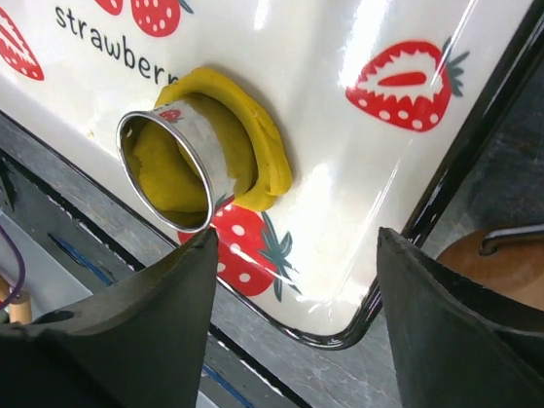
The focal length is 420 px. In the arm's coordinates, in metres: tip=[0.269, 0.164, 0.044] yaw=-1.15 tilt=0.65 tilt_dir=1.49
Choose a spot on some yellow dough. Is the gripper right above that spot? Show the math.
Yellow dough: at (266, 147)
Spot straight below the gripper: (347, 188)
Gap right in the picture ~ -0.035 m
Gap up in the picture ~ 0.012 m
Picture right, in the arm's axes = (cos(yaw), sin(yaw)) = (cos(-1.15), sin(-1.15)) = (0.408, -0.913)
Picture up, in the arm's axes = (-sin(yaw), cos(yaw)) = (0.913, 0.408)
Move = gap right * picture right + gap up * picture up = -0.035 * (0.408, -0.913) + 0.012 * (0.913, 0.408) = (-0.003, 0.037) m
Target = tip + move = (0.269, 0.164) + (-0.003, 0.037) = (0.266, 0.201) m
Length of the move = sqrt((-0.003)**2 + 0.037**2) = 0.037 m
Lined up (within 0.02 m)? 0.037 >= 0.02, so no
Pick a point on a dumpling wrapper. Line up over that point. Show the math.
Dumpling wrapper: at (159, 171)
Spot straight below the gripper: (347, 188)
Gap right in the picture ~ -0.091 m
Gap up in the picture ~ -0.010 m (measured parallel to the ground, though from here the point appears above the landing spot)
Picture right, in the arm's axes = (cos(yaw), sin(yaw)) = (cos(-1.15), sin(-1.15)) = (0.408, -0.913)
Picture up, in the arm's axes = (-sin(yaw), cos(yaw)) = (0.913, 0.408)
Move = gap right * picture right + gap up * picture up = -0.091 * (0.408, -0.913) + (-0.010) * (0.913, 0.408) = (-0.046, 0.079) m
Target = tip + move = (0.269, 0.164) + (-0.046, 0.079) = (0.223, 0.243) m
Length of the move = sqrt((-0.046)**2 + 0.079**2) = 0.091 m
Lined up before the move (within 0.02 m)? 0.091 >= 0.02, so no
